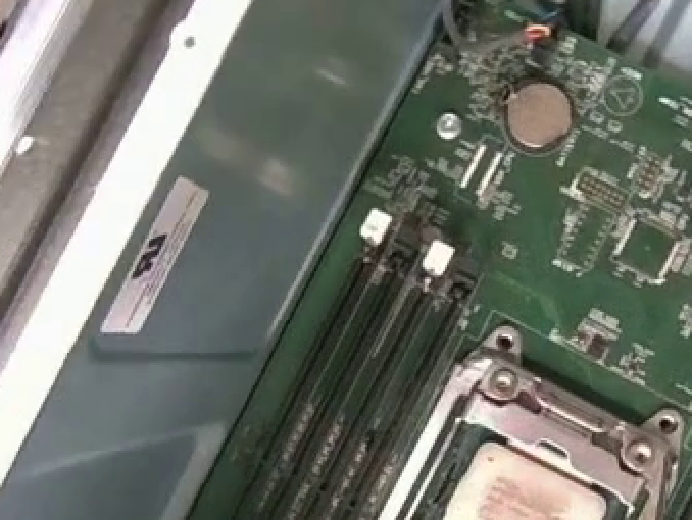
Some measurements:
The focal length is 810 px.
**Question:** How far is pixel <629, 343> away from the cpu cover @ <603, 443>? In centimeters, please. Roughly is fine. Reply in plain English.
**Answer:** I'd say 3 centimeters.

**Question:** quick q: pixel <160, 141> farther from cam than pixel <325, 209>? Answer yes or no.
**Answer:** No

**Question:** Tell me: pixel <384, 455> or pixel <54, 437>, which is nearer the camera? Reply in plain English.
**Answer:** Pixel <54, 437>, it seems.

**Question:** Which object, the cpu cover @ <603, 443> or pixel <170, 351>, has more distance to the camera? Reply in plain English.
**Answer:** That would be the cpu cover @ <603, 443>.

**Question:** What is the distance between the camera and pixel <664, 239>? In centimeters, please. Roughly is fine. Reply in plain English.
**Answer:** It's 24 centimeters away.

**Question:** how far is pixel <664, 239> from pixel <160, 141> in real life
In centimeters, please. Roughly is fine. Reply in plain English.
**Answer:** About 18 centimeters, straight-line.

**Question:** What's the depth to pixel <629, 343>? In centimeters, please. Roughly is fine. Reply in plain English.
**Answer:** Depth: 24 centimeters.

